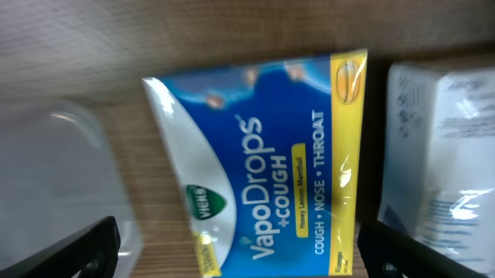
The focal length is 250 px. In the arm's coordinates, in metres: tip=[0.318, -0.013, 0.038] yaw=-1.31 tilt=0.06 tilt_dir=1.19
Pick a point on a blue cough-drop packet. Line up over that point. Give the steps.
Blue cough-drop packet: at (263, 170)
Where the gripper would land: (247, 199)
Gap right in the picture ≈ 0.007 m
Gap up in the picture ≈ 0.015 m
Picture right, in the arm's axes = (cos(yaw), sin(yaw)) = (cos(-1.31), sin(-1.31)) = (0.258, -0.966)
Picture up, in the arm's axes = (-sin(yaw), cos(yaw)) = (0.966, 0.258)
Move = gap right × picture right + gap up × picture up = 0.007 × (0.258, -0.966) + 0.015 × (0.966, 0.258) = (0.016, -0.003) m
Target = tip + move = (0.318, -0.013) + (0.016, -0.003) = (0.334, -0.016) m
Length of the move = √(0.016² + (-0.003)²) = 0.016 m
Lined up before the move (within 0.02 m)? 0.016 < 0.02, so yes
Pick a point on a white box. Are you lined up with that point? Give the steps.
White box: at (441, 154)
Where the gripper would land: (247, 199)
Gap right in the picture ≈ 0.072 m
Gap up in the picture ≈ 0.027 m
Picture right, in the arm's axes = (cos(yaw), sin(yaw)) = (cos(-1.31), sin(-1.31)) = (0.258, -0.966)
Picture up, in the arm's axes = (-sin(yaw), cos(yaw)) = (0.966, 0.258)
Move = gap right × picture right + gap up × picture up = 0.072 × (0.258, -0.966) + 0.027 × (0.966, 0.258) = (0.045, -0.063) m
Target = tip + move = (0.318, -0.013) + (0.045, -0.063) = (0.363, -0.076) m
Length of the move = √(0.045² + (-0.063)²) = 0.077 m
Lined up (within 0.02 m)? 0.077 ≥ 0.02, so no
